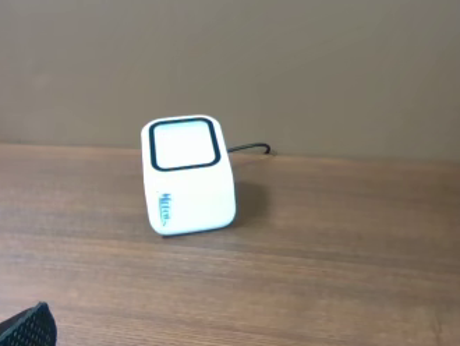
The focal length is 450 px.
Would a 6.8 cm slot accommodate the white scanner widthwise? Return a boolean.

False

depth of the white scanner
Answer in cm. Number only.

46.3

